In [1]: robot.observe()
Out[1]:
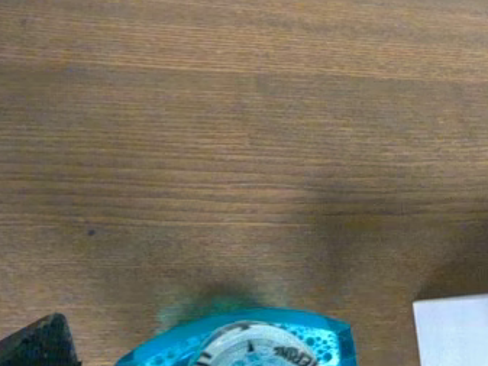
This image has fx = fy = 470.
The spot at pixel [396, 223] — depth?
0.298 m

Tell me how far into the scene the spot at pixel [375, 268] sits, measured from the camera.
0.289 m

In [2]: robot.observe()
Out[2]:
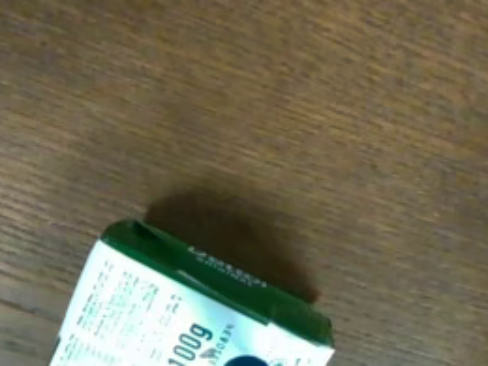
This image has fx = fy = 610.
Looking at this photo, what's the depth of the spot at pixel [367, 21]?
0.147 m

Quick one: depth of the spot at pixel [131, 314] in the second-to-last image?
0.274 m

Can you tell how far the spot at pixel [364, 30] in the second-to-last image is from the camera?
0.337 m

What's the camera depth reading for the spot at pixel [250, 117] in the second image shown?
0.150 m

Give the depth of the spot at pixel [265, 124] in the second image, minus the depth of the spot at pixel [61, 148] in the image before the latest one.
-0.149 m

